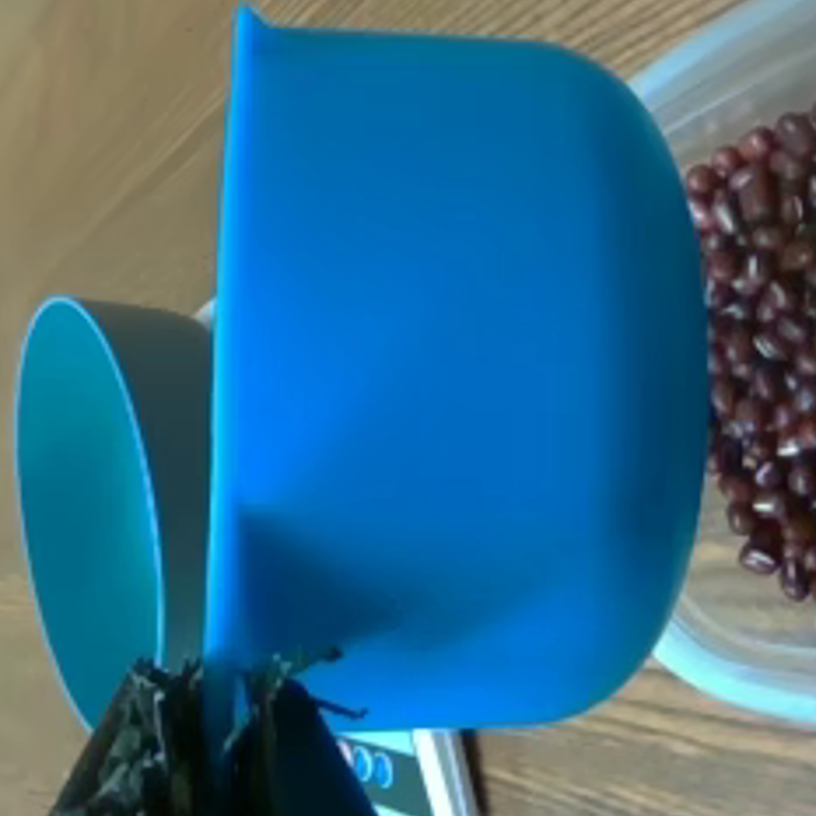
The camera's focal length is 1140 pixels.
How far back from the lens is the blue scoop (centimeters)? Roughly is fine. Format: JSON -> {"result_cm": 10}
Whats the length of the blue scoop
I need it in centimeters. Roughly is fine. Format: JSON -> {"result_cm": 7}
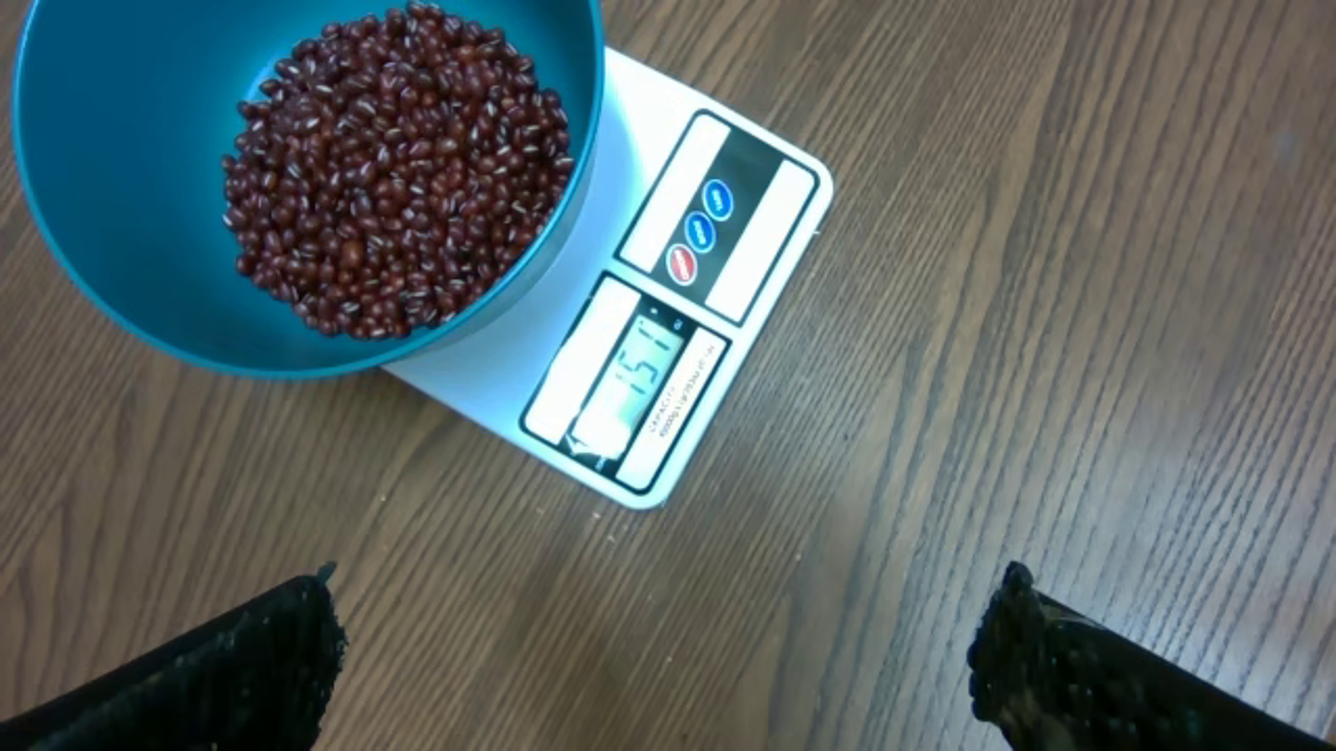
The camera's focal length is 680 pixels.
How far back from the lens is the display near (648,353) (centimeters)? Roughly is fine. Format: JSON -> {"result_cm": 25}
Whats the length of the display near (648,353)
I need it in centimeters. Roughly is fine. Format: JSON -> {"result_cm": 5}
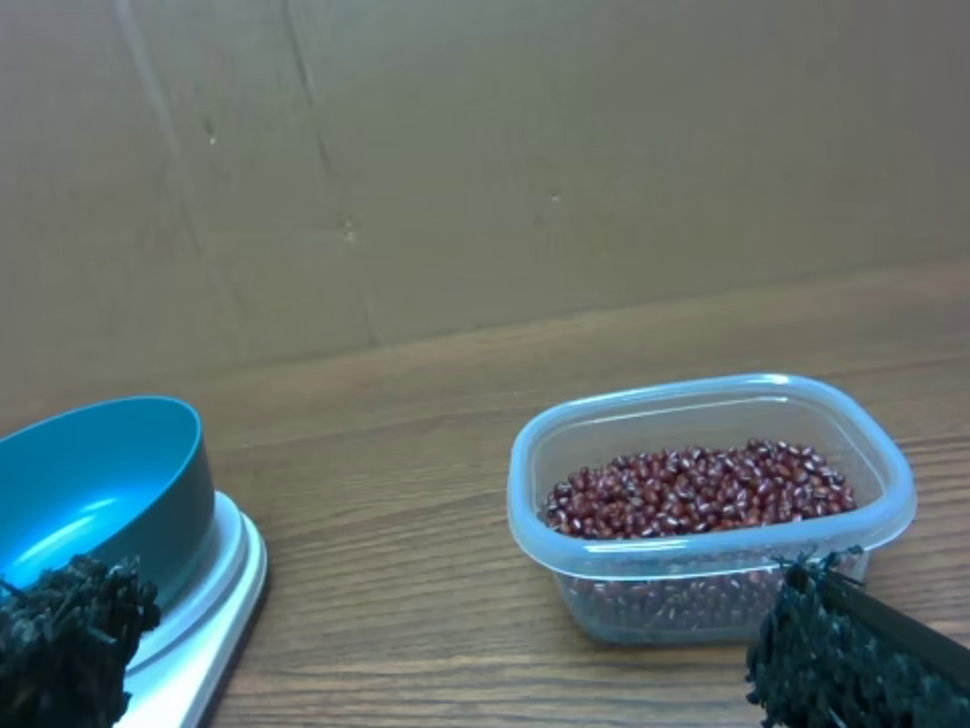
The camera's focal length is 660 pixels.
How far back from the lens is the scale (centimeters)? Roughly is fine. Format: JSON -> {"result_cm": 31}
